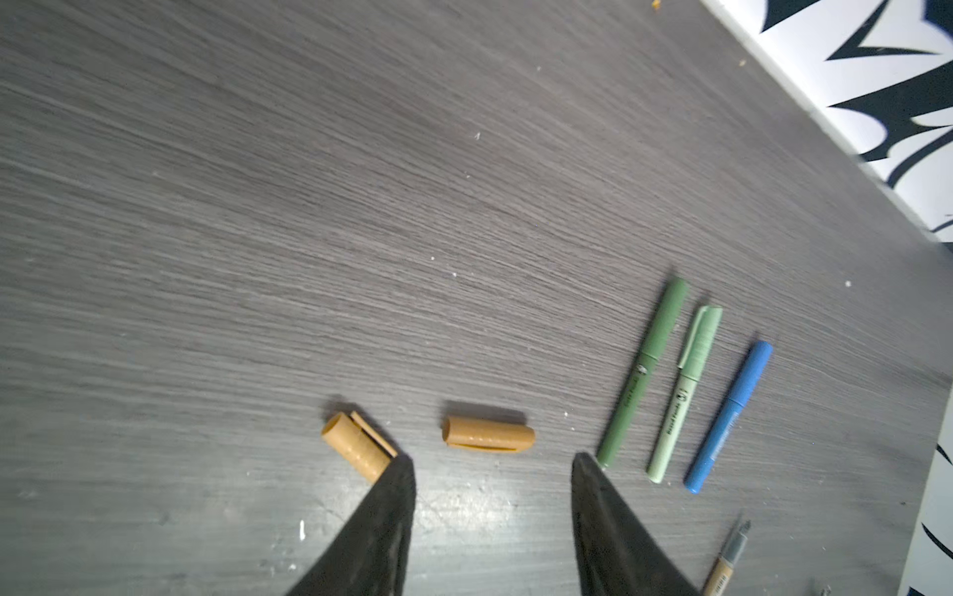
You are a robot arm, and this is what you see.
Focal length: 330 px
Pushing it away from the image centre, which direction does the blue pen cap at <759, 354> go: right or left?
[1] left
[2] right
[2]
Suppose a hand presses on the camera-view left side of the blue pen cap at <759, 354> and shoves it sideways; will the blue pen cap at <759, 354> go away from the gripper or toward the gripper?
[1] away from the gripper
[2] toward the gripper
[1]
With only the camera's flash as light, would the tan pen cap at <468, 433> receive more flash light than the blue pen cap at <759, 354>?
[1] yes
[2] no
[1]
